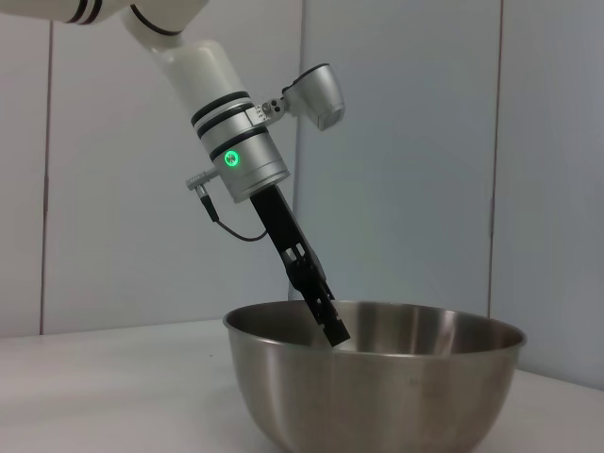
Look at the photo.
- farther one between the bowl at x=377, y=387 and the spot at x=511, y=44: The spot at x=511, y=44
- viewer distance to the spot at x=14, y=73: 71.5 centimeters
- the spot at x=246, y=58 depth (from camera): 90.6 centimeters
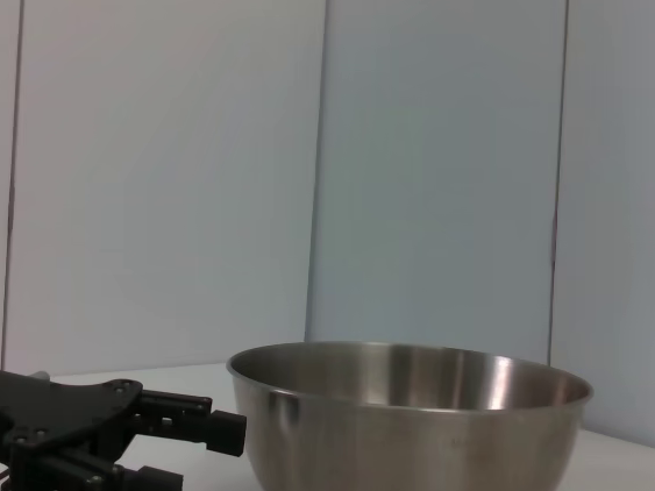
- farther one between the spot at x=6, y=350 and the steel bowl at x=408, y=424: The spot at x=6, y=350
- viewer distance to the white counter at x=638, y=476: 55.3 centimeters
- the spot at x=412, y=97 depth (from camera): 87.1 centimeters
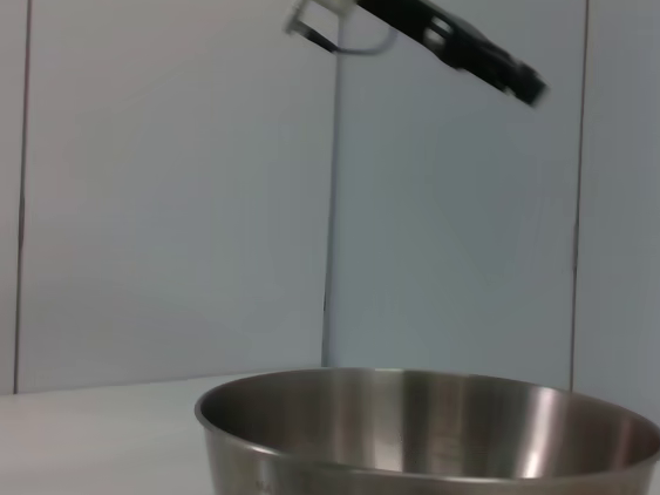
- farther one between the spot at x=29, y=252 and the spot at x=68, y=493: The spot at x=29, y=252
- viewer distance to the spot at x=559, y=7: 72.5 centimeters
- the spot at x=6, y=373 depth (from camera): 76.3 centimeters
